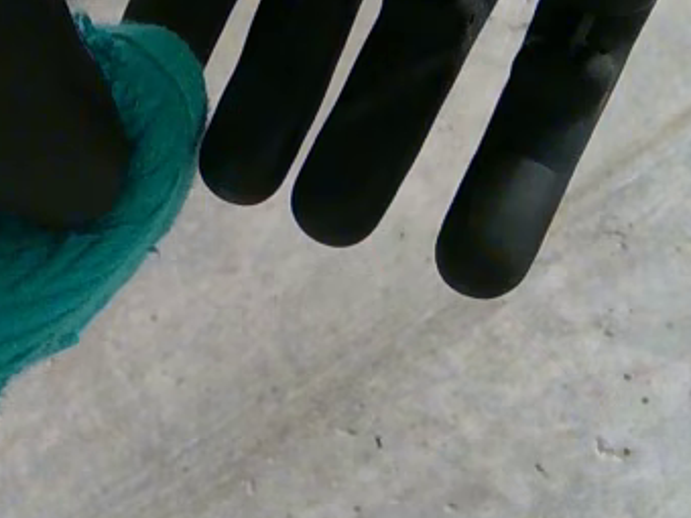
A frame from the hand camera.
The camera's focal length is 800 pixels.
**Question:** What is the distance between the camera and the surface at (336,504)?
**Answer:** 64.6 cm.

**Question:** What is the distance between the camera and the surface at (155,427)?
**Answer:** 69.3 cm.

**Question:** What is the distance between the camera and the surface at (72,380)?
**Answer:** 72.3 cm.

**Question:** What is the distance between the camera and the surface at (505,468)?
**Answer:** 63.9 cm.

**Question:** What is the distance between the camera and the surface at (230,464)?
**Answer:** 67.0 cm.

